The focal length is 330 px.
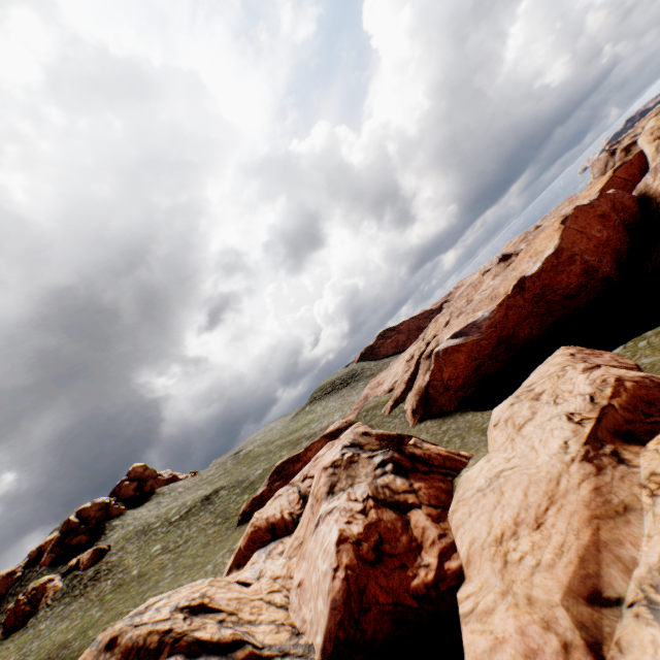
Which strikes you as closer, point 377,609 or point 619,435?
point 377,609

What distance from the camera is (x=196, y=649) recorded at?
13.1 m

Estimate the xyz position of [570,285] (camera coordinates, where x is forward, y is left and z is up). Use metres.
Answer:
(33.00, -24.08, 4.49)

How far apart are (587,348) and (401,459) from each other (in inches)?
771

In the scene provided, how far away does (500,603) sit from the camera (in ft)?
36.2

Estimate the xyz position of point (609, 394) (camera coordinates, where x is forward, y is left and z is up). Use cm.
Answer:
(1498, -1271, -293)

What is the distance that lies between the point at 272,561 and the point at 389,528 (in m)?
10.6

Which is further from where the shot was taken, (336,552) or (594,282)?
(594,282)

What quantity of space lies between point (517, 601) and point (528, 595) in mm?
434

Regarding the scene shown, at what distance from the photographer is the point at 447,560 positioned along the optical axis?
1406 centimetres

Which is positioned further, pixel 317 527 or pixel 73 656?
pixel 73 656

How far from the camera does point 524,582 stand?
11.0m

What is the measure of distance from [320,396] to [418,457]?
54.8 m

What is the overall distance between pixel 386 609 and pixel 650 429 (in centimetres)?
1292

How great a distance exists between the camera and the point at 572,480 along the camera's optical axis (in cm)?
1320

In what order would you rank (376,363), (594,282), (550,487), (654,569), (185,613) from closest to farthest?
(654,569) < (550,487) < (185,613) < (594,282) < (376,363)

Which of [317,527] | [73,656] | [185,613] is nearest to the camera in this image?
[185,613]

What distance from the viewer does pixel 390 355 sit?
78625mm

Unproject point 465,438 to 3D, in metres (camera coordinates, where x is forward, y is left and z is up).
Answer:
(26.05, -10.70, -8.59)

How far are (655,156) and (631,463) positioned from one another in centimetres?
5928

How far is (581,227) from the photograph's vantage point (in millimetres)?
34531

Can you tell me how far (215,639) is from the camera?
1349 centimetres

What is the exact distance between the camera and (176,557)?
3594 cm
